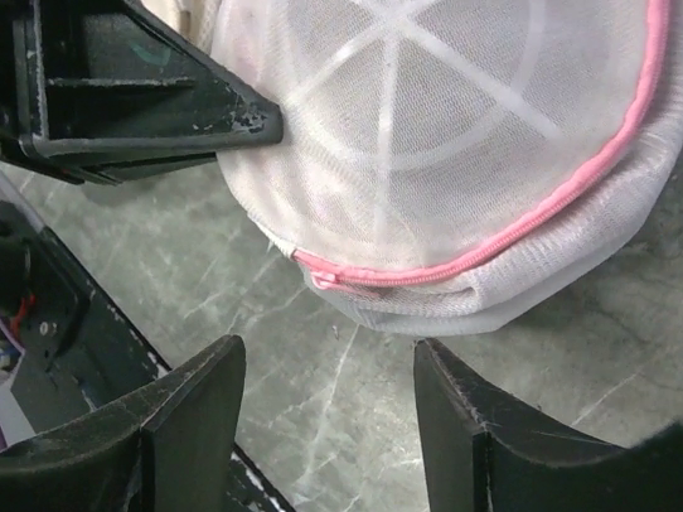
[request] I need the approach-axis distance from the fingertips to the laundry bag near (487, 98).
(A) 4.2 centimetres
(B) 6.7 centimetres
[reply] B
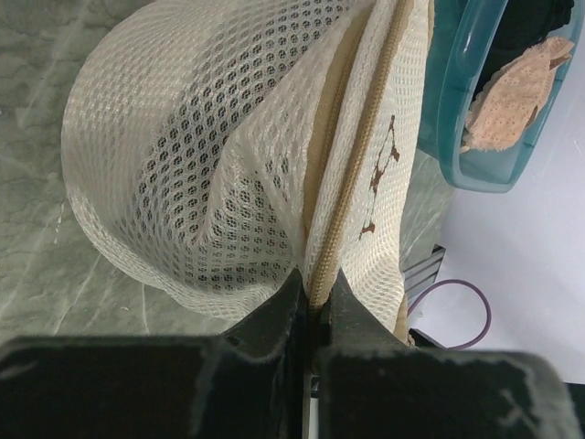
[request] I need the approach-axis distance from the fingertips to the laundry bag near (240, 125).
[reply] 1.8 centimetres.
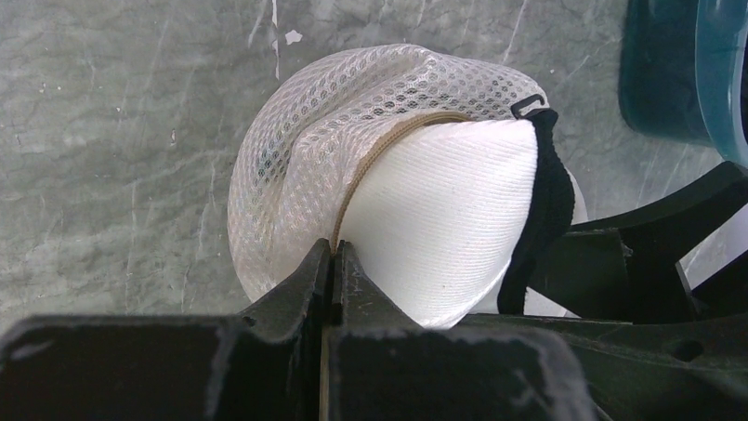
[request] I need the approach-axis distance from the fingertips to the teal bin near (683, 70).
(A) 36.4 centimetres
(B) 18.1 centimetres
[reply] B
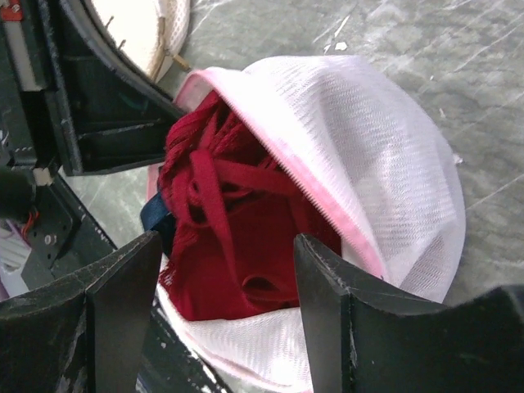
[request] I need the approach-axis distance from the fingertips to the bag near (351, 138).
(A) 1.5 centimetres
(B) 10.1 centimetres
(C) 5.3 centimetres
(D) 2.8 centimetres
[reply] D
